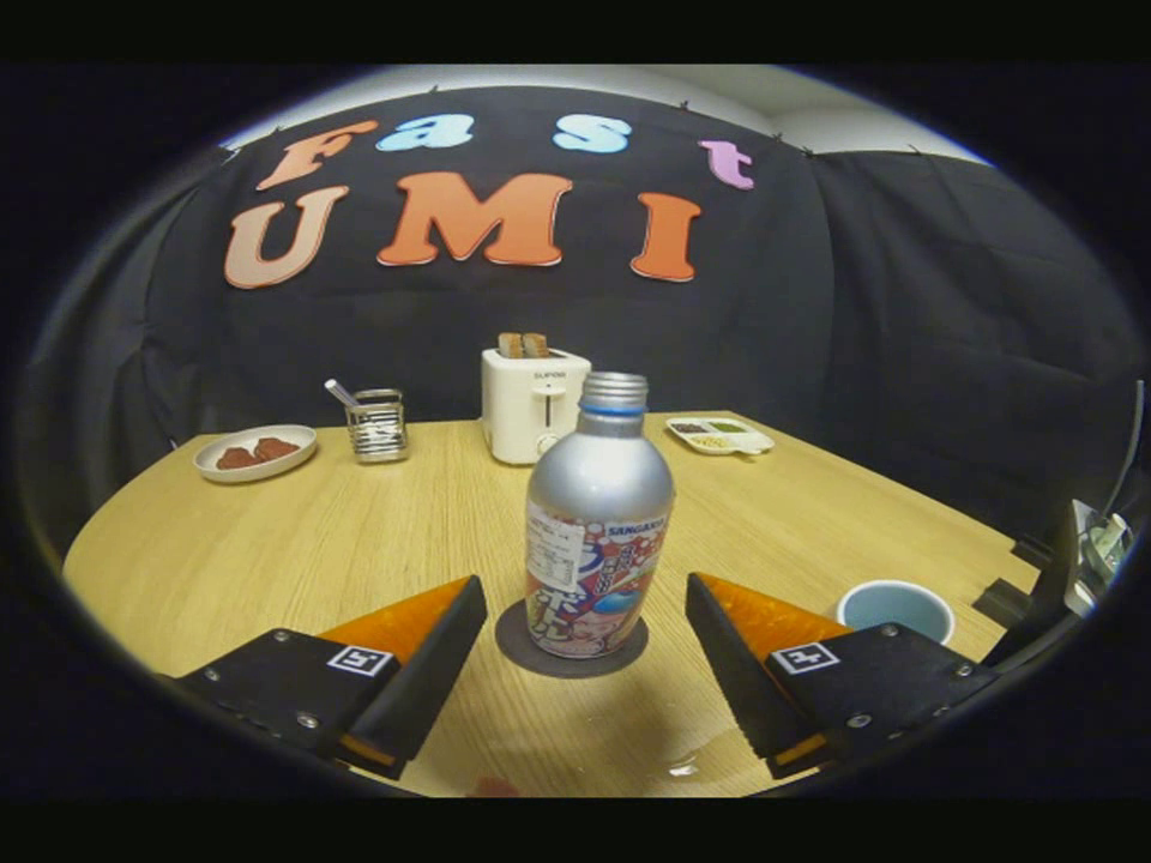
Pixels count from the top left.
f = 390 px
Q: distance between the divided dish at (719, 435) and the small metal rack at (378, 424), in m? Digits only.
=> 0.503
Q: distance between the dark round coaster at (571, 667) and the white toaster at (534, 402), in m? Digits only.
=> 0.342
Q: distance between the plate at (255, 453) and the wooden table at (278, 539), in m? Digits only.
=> 0.237
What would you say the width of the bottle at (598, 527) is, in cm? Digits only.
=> 6.0
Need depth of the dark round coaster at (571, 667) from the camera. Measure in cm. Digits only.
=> 19.0
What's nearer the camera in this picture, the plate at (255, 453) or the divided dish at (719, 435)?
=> plate
